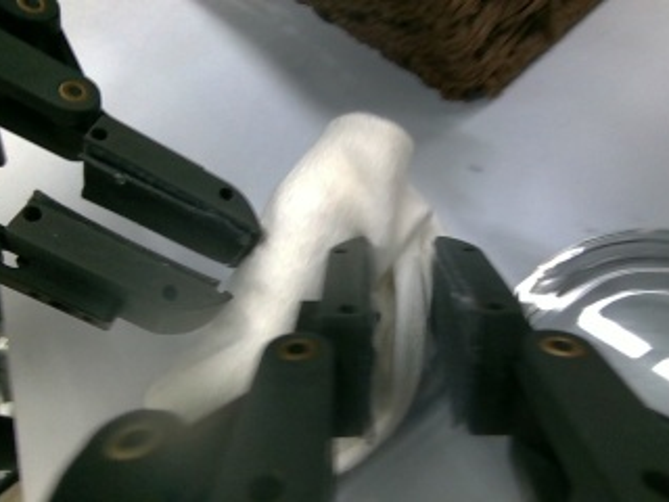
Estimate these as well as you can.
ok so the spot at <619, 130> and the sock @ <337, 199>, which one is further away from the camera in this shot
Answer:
The spot at <619, 130> is farther.
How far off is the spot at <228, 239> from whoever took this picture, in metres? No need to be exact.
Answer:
Depth: 0.10 metres.
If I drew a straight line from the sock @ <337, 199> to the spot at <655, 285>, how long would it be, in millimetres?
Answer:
About 70 millimetres.
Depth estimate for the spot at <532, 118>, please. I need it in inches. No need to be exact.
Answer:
The depth is 5 inches.
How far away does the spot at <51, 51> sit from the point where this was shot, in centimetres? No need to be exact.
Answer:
The camera is 10 centimetres from the spot at <51, 51>.
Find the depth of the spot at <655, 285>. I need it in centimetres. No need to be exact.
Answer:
9 centimetres.
